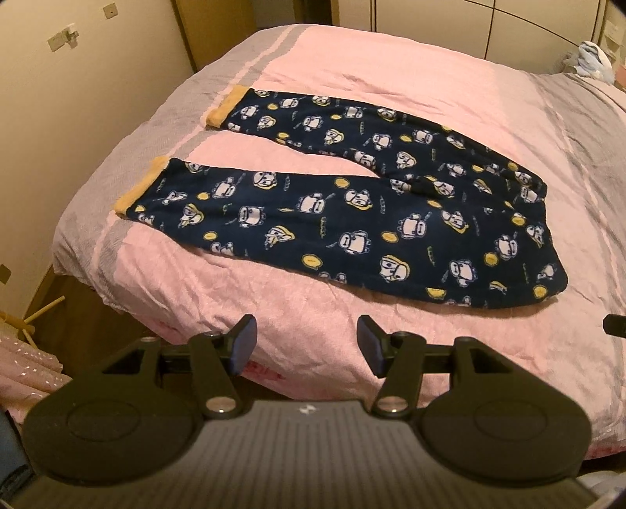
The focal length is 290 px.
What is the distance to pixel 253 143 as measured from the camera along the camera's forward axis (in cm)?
68.2

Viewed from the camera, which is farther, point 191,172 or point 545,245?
point 191,172

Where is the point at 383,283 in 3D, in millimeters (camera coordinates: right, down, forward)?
(113, 46, 425)

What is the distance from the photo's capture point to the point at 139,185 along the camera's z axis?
56.5 cm

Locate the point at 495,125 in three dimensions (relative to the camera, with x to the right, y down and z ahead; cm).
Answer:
(55.9, -37.9, 66.6)

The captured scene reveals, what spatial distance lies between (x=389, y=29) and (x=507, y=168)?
1794mm

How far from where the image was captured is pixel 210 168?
589mm

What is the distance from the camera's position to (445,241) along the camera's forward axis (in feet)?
1.548

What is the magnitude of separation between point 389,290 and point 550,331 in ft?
1.067

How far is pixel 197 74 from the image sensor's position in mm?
969

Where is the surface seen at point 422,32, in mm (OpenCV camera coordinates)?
(826, -1592, 1514)

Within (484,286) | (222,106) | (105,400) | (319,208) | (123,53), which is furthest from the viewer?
(123,53)

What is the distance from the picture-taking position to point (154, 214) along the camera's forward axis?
521 millimetres

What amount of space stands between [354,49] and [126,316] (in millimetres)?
1499

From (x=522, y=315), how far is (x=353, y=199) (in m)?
0.383

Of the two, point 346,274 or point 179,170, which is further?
point 179,170

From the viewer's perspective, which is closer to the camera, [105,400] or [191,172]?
[105,400]

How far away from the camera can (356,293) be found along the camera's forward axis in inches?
16.98

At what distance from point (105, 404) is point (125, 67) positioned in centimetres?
199.0

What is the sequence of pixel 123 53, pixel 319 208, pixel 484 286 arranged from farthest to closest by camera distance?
pixel 123 53 > pixel 319 208 > pixel 484 286

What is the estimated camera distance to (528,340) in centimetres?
36.8

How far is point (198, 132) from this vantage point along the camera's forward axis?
730 mm

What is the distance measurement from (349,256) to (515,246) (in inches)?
12.79
